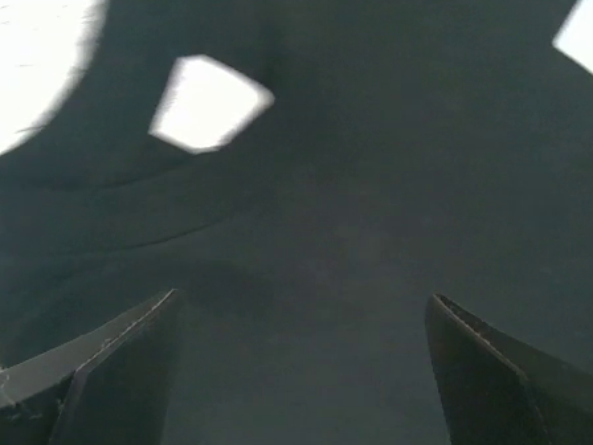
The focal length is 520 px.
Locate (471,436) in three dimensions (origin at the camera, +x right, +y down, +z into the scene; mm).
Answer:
(36, 44, 103)

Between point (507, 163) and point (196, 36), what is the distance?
0.136 meters

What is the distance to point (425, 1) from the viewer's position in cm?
19.3

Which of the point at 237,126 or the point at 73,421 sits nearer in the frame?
the point at 73,421

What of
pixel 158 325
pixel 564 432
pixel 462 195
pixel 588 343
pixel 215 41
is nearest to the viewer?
pixel 564 432

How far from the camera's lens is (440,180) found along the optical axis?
21.8 centimetres

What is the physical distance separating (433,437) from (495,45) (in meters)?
0.194

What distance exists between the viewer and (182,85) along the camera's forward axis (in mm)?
191

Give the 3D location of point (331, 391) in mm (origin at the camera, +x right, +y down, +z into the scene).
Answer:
(17, 82, 248)

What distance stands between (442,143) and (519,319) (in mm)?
101

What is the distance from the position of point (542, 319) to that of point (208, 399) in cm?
16.6

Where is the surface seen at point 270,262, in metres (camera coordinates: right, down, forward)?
(-0.011, 0.017, 0.220)

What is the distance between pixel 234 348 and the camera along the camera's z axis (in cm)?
23.2

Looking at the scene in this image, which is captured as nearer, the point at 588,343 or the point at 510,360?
the point at 510,360

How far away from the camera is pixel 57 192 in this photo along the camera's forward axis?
19.8 centimetres

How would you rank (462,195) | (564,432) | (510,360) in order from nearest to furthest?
(564,432) < (510,360) < (462,195)

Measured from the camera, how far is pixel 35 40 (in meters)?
0.179

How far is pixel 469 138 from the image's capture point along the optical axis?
0.213m

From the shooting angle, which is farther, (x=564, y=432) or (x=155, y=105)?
(x=155, y=105)

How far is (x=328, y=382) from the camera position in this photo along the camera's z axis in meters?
0.246

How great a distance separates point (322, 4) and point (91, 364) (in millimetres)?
149

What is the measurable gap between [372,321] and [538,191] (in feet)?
0.307

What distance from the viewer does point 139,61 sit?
18.6 centimetres
